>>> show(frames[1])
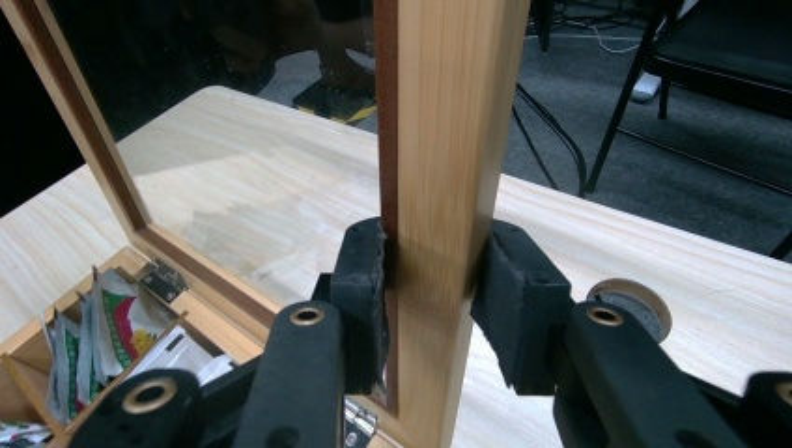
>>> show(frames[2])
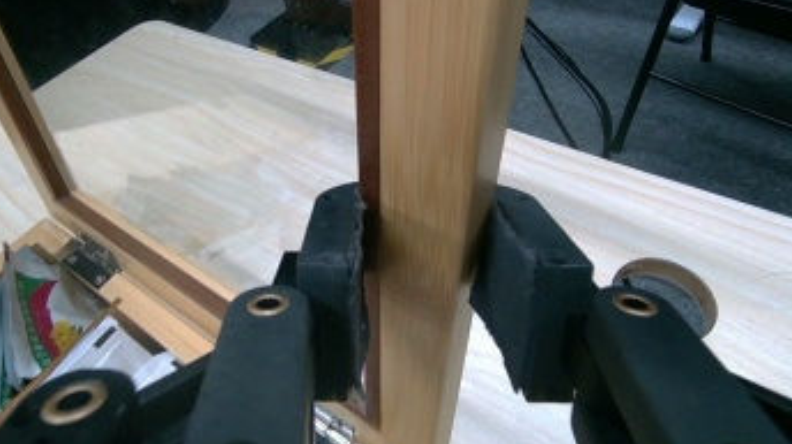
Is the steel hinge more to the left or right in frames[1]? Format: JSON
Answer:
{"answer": "left"}
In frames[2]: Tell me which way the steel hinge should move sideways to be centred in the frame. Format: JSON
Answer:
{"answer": "right"}
